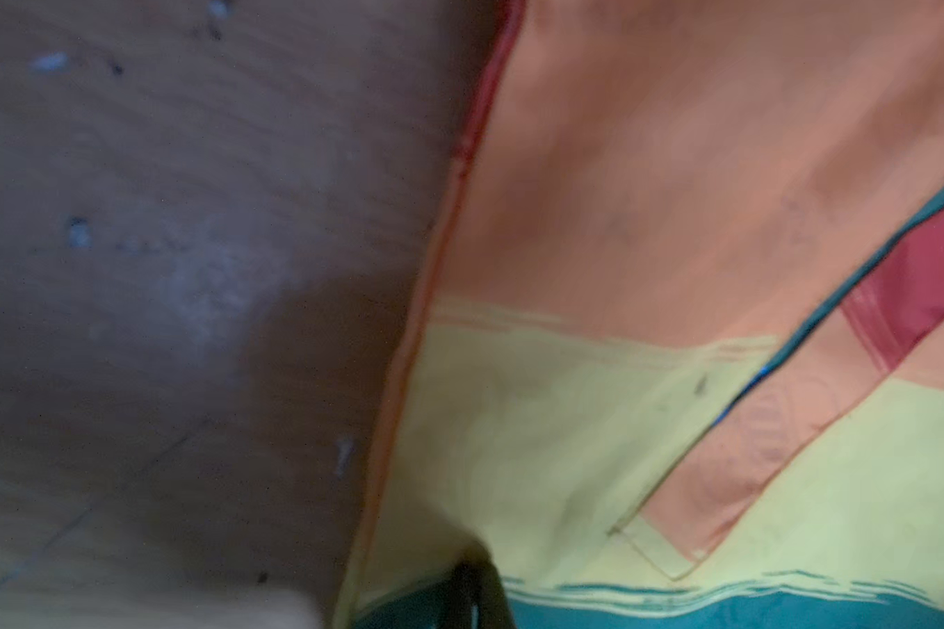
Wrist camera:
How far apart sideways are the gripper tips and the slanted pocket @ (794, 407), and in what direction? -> 2.6in right.
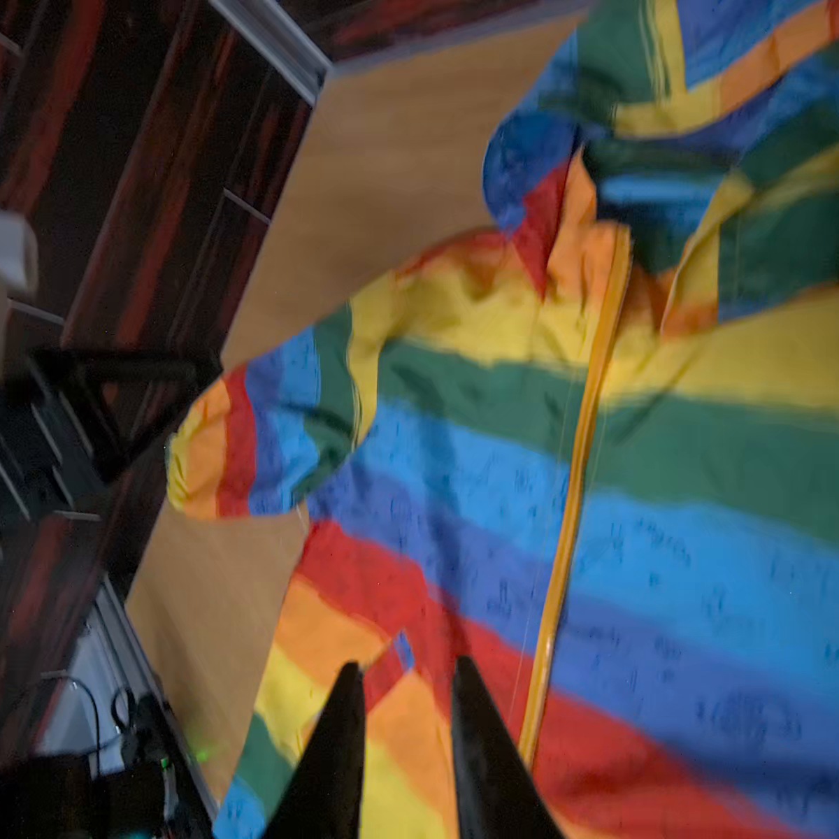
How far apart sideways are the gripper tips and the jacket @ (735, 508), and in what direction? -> 6.2in right.
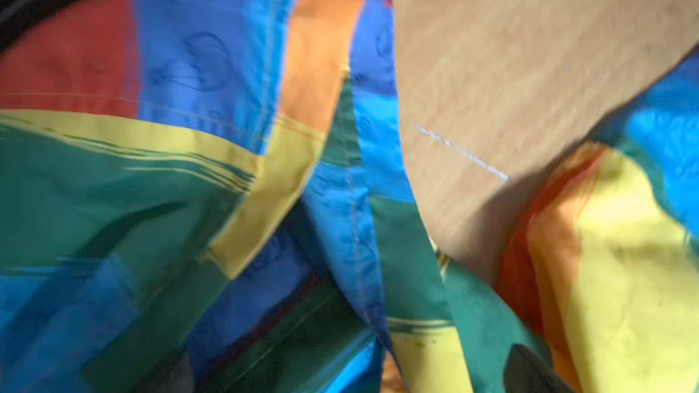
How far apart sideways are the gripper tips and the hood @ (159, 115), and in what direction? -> 2.5in left.
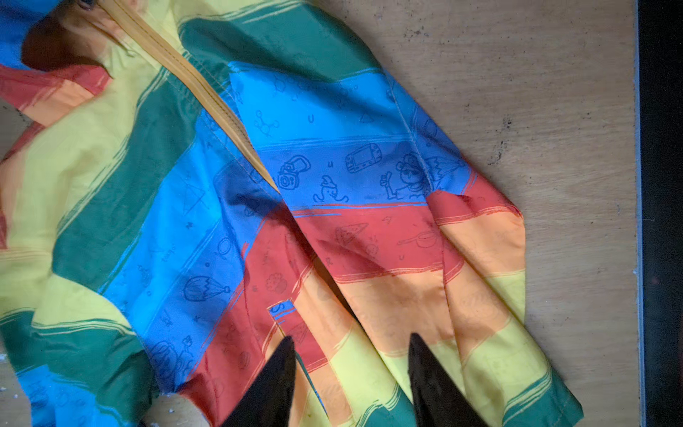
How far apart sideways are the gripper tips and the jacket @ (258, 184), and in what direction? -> 3.1in left.
